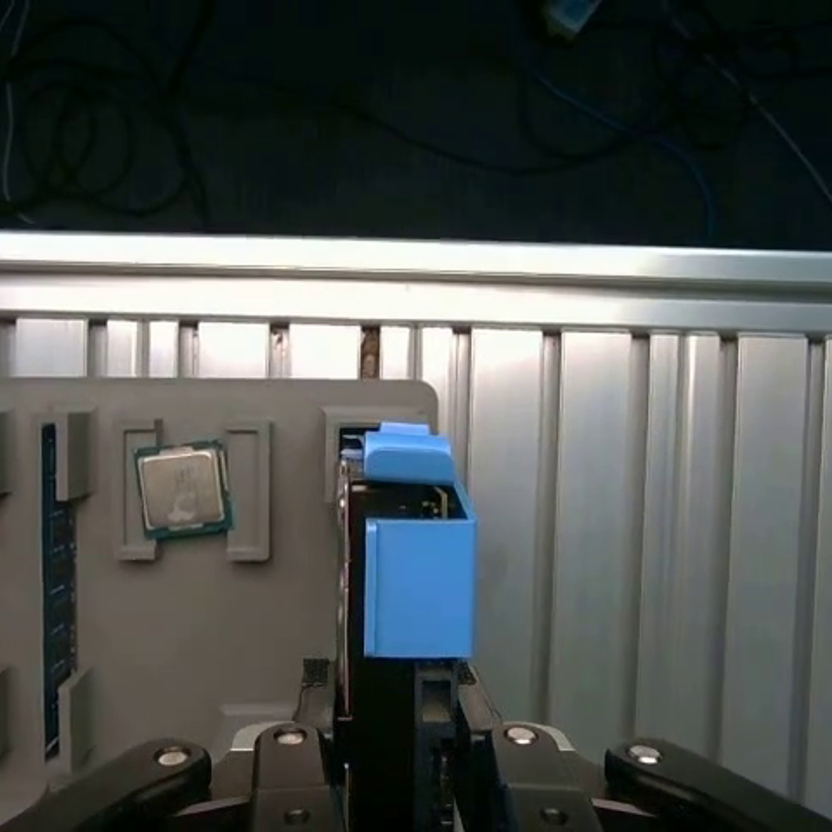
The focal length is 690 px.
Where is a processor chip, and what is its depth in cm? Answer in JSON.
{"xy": [181, 477], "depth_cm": 28.1}
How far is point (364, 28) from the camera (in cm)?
111.6
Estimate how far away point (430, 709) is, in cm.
12.8
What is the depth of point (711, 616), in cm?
30.7
